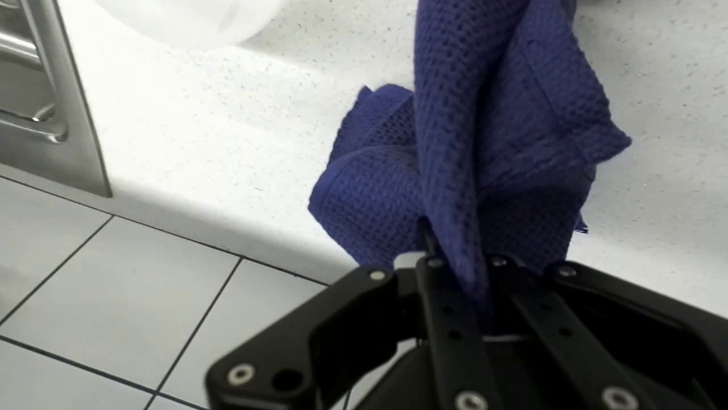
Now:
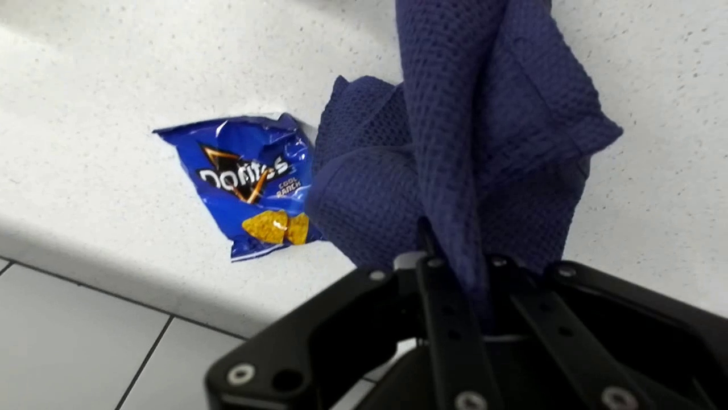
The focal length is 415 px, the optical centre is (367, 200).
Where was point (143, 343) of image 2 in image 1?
hidden
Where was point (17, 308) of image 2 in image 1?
[256, 297]
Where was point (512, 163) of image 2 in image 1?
moved
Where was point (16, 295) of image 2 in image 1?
[252, 286]
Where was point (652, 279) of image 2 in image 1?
out of view
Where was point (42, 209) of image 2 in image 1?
[276, 212]
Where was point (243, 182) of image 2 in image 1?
hidden
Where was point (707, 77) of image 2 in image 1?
out of view
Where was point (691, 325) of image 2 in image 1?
on the gripper
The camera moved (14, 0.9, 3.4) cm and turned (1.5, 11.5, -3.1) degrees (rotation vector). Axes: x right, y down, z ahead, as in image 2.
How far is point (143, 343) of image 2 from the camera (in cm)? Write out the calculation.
Match in image 1: hidden, so can't triangulate
Depth by eye: about 50.9 cm
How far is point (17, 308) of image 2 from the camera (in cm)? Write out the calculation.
Match in image 1: (256, 297)
Lens distortion: small
Without the rotation = (256, 297) rotated by (-1.5, -11.5, 3.1) degrees = (153, 308)
Shift in x = 153 - 17 = 136 px
Pixels from centre = 153 - 367 = -214 px
Depth = (focal length * move right - pixels from centre * move ahead) / shift = (415 * 14 - (-214) * 3.4) / 136 = (5810 - (-727.6)) / 136 = 6537.6 / 136 = 48.1 cm
